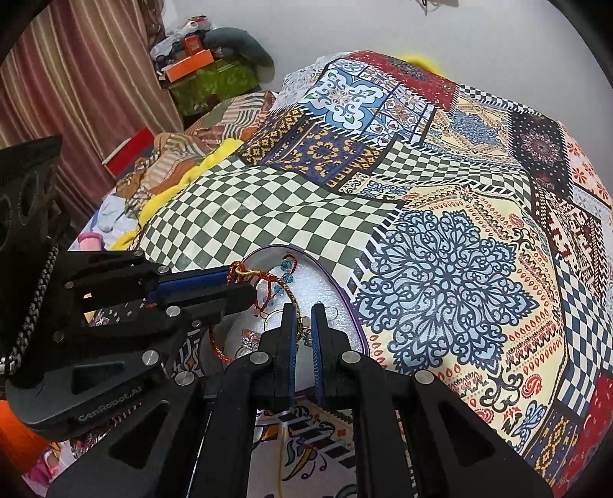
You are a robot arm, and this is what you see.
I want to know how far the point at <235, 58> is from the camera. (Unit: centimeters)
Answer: around 104.2 centimeters
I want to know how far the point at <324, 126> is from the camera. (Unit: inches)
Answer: around 12.5 inches
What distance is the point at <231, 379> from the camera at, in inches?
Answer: around 2.6 inches
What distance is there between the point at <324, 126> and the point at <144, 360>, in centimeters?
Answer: around 35.3 centimeters
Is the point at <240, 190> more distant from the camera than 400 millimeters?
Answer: no
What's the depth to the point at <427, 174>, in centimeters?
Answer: around 23.9 centimeters
